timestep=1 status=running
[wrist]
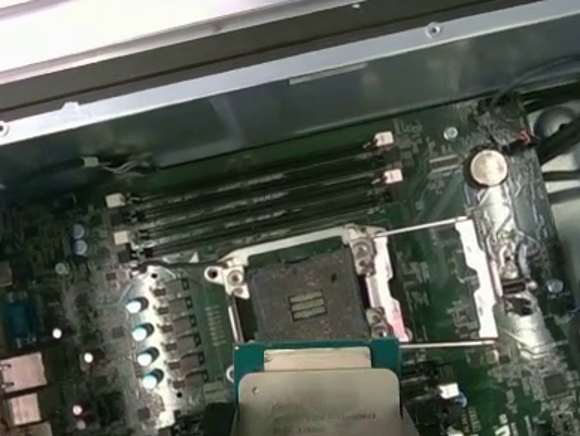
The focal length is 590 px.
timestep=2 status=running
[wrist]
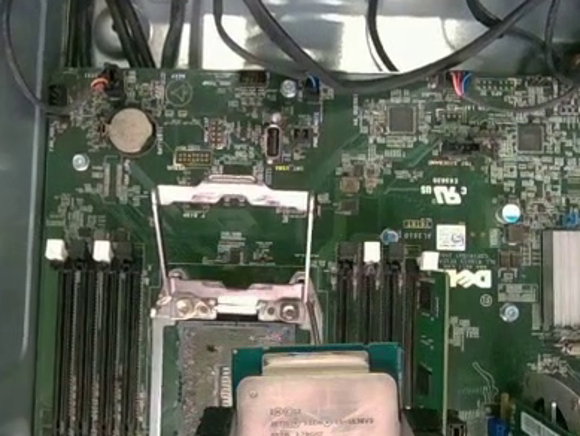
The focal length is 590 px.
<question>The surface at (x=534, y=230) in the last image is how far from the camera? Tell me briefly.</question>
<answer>The camera is 265 mm from the surface at (x=534, y=230) in the last image.</answer>
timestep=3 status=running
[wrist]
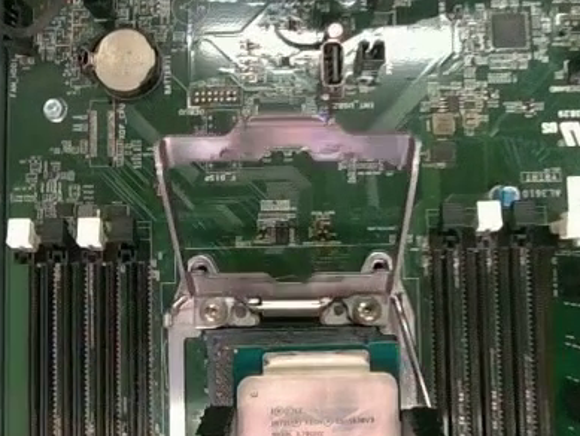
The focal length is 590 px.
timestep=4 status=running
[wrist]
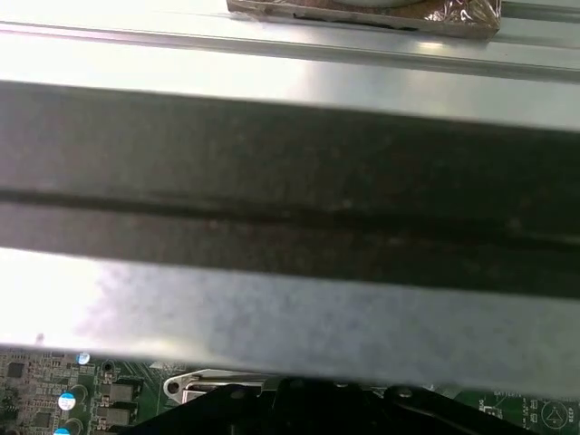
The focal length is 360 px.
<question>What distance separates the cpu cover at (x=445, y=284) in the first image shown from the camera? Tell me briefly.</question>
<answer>I'd say 325 mm.</answer>
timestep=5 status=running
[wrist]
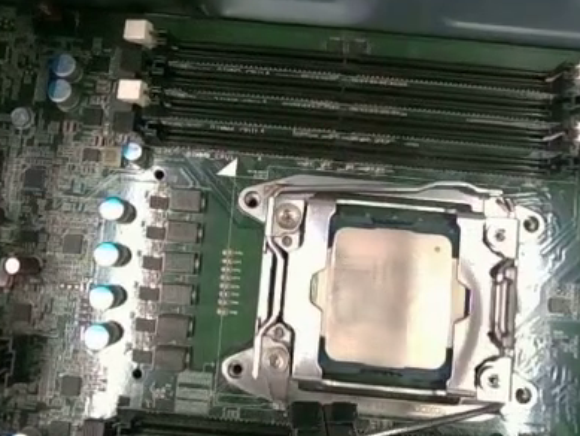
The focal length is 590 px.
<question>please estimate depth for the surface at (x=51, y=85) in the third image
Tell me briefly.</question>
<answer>188 mm from the camera.</answer>
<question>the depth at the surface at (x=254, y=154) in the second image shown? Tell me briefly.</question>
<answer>Estimated at 268 mm.</answer>
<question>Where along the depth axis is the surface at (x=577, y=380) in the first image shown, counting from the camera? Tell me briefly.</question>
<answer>Its depth is about 322 mm.</answer>
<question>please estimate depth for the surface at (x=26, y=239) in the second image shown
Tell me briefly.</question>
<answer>It's 258 mm away.</answer>
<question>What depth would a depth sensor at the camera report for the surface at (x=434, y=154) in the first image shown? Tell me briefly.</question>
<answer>Depth: 329 mm.</answer>
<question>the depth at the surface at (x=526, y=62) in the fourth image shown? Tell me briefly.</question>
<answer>About 212 mm.</answer>
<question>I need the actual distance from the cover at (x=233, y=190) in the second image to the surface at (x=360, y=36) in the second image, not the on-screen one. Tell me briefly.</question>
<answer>That's roughly 97 mm.</answer>
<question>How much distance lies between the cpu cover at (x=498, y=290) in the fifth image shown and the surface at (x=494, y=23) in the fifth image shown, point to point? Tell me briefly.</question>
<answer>My estimate is 88 mm.</answer>
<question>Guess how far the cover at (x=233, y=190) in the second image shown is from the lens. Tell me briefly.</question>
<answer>The cover at (x=233, y=190) in the second image shown sits about 264 mm away.</answer>
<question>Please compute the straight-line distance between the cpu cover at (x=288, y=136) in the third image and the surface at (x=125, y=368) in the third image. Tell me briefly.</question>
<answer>Straight line: 87 mm.</answer>
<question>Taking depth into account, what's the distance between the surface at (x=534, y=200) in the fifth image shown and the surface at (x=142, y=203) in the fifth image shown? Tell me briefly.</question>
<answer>I'd say 132 mm.</answer>
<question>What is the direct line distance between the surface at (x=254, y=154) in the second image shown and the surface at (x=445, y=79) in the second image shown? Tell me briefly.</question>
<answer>About 93 mm, straight-line.</answer>
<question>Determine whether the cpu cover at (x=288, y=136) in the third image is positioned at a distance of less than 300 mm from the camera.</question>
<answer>yes</answer>
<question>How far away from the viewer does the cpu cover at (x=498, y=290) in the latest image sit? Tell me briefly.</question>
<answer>It's about 191 mm away.</answer>
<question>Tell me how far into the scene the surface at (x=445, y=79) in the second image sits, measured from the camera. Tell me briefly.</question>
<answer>It's roughly 269 mm from the lens.</answer>
